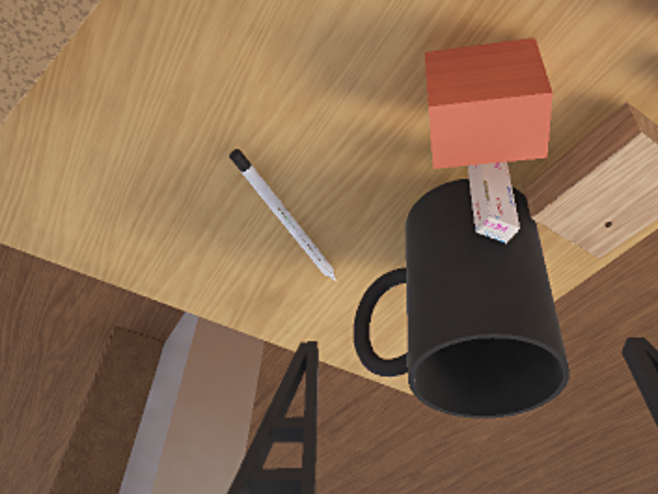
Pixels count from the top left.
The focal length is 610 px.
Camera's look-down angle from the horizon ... 43°
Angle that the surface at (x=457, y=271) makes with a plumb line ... 0°
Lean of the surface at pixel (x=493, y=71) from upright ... 0°
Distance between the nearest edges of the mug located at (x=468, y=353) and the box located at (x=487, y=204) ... 0.5 centimetres
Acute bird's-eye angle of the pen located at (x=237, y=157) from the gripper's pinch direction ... 62°
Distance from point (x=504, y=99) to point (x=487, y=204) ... 5.9 centimetres
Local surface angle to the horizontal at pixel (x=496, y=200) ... 90°
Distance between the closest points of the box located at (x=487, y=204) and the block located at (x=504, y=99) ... 2.5 centimetres
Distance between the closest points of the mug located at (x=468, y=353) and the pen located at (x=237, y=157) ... 3.7 centimetres
